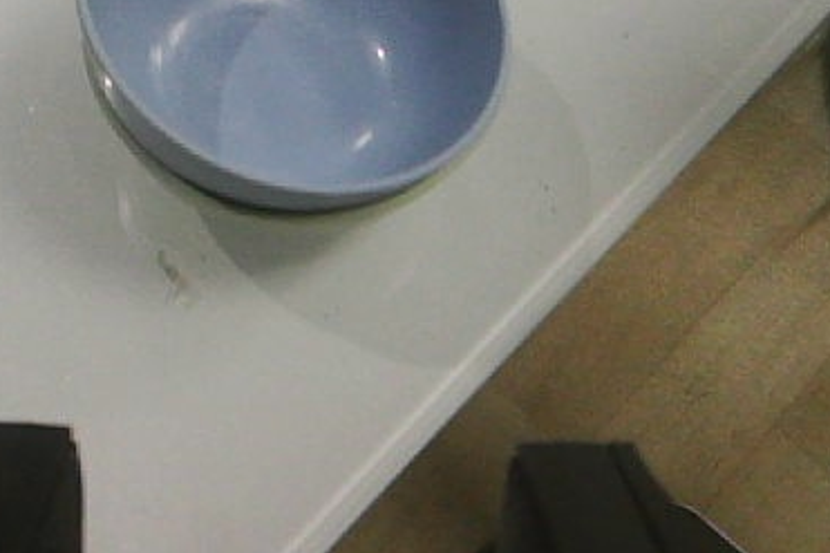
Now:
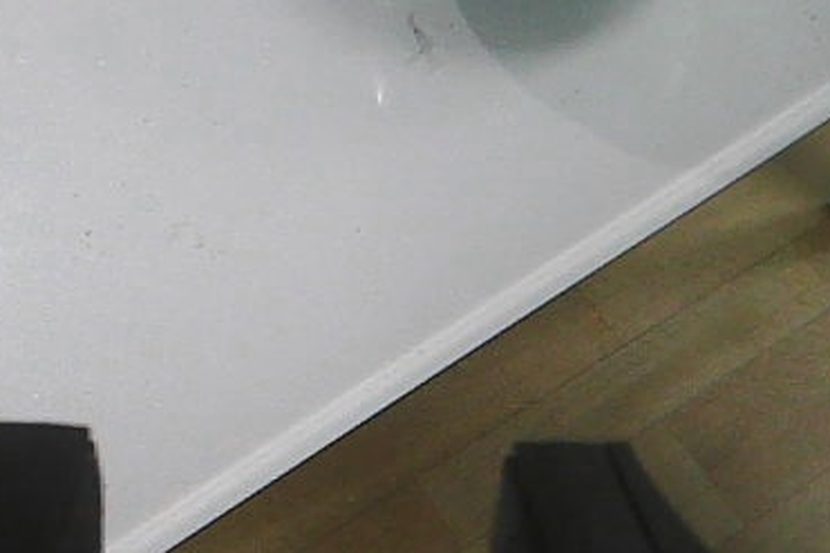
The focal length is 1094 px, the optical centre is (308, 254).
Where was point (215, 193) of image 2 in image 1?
out of view
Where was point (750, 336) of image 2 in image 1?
hidden
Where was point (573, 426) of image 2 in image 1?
hidden
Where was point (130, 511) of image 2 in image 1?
out of view
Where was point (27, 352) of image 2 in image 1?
out of view
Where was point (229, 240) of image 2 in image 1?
hidden
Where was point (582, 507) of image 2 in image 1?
on the gripper
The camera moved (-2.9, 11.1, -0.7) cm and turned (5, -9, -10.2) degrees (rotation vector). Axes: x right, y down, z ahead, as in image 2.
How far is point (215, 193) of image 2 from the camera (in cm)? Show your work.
Same point in image 1: out of view, so can't triangulate
Depth by eye ≈ 35.2 cm
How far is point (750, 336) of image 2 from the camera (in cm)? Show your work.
Same point in image 1: hidden, so can't triangulate
Depth by eye ≈ 119.9 cm
